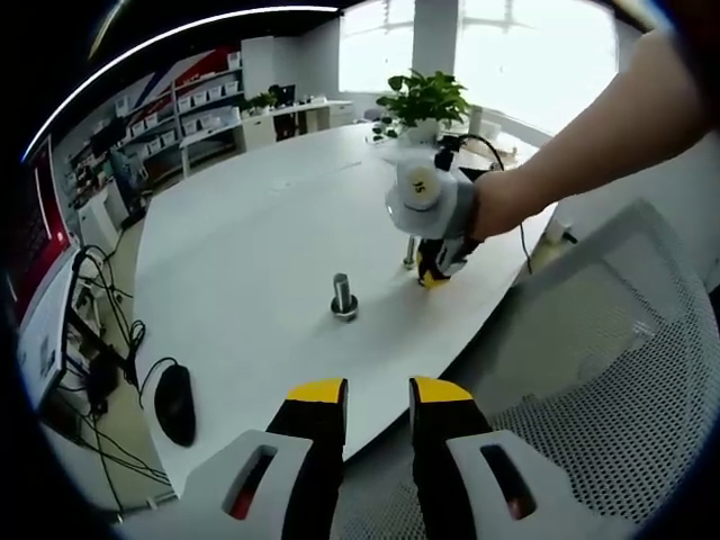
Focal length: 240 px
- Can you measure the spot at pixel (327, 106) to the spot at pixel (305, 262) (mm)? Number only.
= 3352
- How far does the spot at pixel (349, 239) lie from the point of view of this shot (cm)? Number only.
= 43.0
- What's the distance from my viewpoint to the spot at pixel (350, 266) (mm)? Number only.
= 381
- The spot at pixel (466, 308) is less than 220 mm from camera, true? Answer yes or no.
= No.
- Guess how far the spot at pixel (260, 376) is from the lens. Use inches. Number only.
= 9.7
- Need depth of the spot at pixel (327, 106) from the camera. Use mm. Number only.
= 2713
